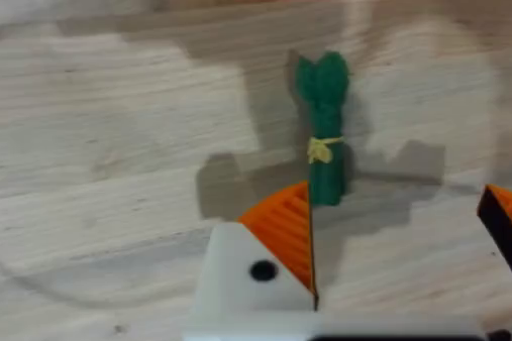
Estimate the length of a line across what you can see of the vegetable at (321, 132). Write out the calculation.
True size ≈ 9.5 cm
Edge pixels: (321, 57), (321, 205)
Size in pixels = 205 − 57 = 148 px
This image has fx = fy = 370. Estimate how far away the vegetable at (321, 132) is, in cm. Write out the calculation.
Depth = focal length × true size ÷ size in pixels = 370 × 9.5 ÷ 148 = 23.8 cm
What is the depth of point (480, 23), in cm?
26.5
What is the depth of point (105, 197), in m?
0.231
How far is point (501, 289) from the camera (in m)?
0.356
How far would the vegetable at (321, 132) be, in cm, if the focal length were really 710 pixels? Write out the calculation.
Depth = focal length × true size ÷ size in pixels = 710 × 9.5 ÷ 148 = 45.6 cm
